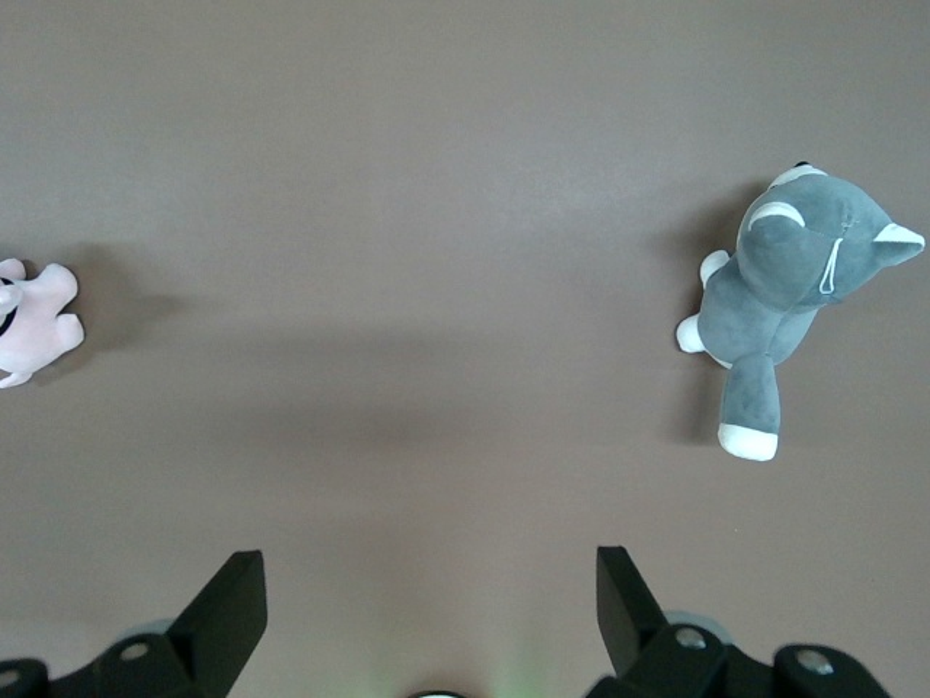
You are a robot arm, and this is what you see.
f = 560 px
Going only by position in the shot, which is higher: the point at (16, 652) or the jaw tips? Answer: The jaw tips are higher in the shot.
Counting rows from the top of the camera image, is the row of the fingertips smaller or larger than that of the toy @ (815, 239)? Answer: The row number is larger for the fingertips.
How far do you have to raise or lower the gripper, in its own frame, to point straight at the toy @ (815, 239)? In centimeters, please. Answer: The gripper should go 11.6 cm up.
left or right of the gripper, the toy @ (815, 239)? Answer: Right, no doubt.
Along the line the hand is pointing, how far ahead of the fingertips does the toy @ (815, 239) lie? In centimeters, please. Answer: Approximately 29.4 cm.
